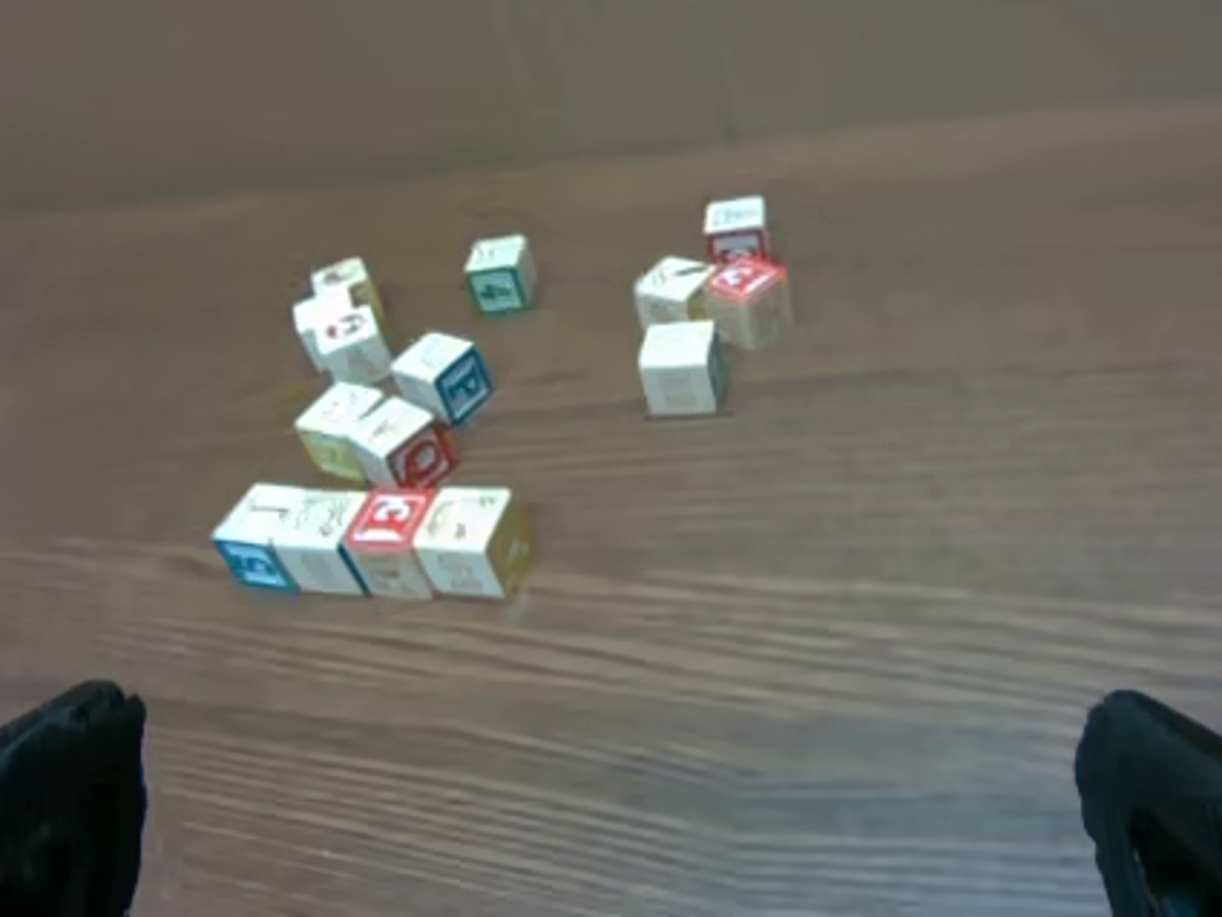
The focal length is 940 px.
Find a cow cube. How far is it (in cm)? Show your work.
Pixel: (475, 544)
Endpoints: (415, 541), (530, 541)
Apparent size = 530 - 415 = 115 px
True size: about 4.4 cm
Depth = focal length * true size / apparent size = 940 * 4.4 / 115 = 36.0 cm
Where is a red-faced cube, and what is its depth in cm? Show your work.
Pixel: (378, 541)
Endpoints: (387, 596), (390, 489)
Apparent size = sqrt((390 - 387)^2 + (596 - 489)^2) = 107 px
True size: about 4.1 cm
Depth = focal length * true size / apparent size = 940 * 4.1 / 107 = 36.0 cm
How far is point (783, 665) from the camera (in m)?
0.301
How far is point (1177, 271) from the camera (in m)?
0.413
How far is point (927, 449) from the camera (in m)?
0.362
